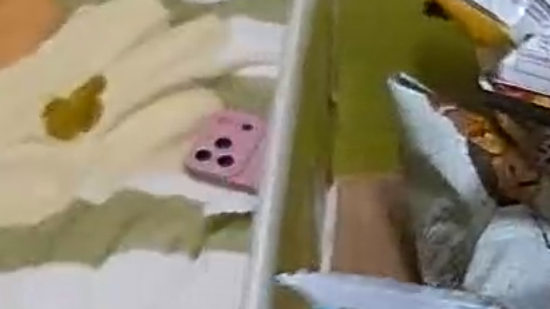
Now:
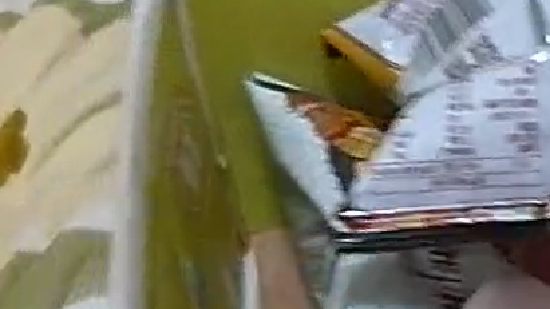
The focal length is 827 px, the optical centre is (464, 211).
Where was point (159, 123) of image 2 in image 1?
[314, 30]
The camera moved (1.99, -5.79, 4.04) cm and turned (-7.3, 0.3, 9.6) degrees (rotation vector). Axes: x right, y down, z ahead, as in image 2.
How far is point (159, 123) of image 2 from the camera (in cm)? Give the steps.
Match in image 1: (314, 30)
Lens distortion: too large to triangulate
Depth by eye ≈ 20.8 cm
